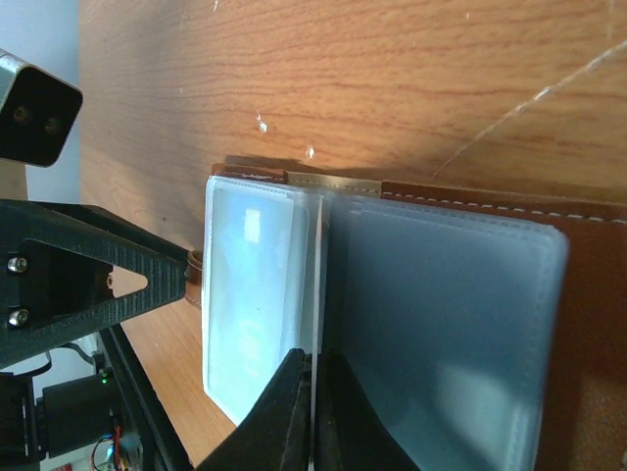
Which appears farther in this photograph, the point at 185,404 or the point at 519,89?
the point at 185,404

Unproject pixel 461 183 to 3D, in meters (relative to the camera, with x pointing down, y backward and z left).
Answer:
(-0.011, -0.084, -0.033)

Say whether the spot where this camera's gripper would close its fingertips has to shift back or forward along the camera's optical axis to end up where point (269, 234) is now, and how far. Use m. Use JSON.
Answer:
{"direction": "forward", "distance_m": 0.025}

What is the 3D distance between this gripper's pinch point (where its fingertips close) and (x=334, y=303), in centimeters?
1.8

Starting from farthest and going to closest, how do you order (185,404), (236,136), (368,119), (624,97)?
(185,404)
(236,136)
(368,119)
(624,97)

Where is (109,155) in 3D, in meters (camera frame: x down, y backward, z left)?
(-0.075, -0.364, 0.195)

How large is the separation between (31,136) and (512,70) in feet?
0.647

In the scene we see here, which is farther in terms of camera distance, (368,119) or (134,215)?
(134,215)

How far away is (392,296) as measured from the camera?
91 mm

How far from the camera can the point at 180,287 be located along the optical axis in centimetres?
16.3

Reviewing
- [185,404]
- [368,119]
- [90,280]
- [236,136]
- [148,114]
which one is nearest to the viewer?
[368,119]

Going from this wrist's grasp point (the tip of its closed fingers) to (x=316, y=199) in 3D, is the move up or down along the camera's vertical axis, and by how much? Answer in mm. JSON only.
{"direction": "up", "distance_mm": 42}

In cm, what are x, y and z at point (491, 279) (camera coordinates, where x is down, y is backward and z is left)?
(0.9, -7.3, -3.4)

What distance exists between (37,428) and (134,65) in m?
0.309

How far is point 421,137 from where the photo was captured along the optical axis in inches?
3.58

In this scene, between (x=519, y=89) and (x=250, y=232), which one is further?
(x=250, y=232)

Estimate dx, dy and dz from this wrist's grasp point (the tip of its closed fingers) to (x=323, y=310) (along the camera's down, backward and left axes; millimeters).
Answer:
(-10, -16, -2)

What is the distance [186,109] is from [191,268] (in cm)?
8.6

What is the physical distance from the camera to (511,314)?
0.231 feet

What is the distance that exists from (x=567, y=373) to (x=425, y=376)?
0.027 metres

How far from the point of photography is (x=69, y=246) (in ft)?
0.497

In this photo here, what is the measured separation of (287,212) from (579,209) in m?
0.071

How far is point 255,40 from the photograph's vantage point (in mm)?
147

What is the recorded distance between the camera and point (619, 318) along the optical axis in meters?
0.063

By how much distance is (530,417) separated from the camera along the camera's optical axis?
2.75 inches

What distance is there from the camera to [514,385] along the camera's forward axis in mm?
71

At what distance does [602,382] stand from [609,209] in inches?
1.17
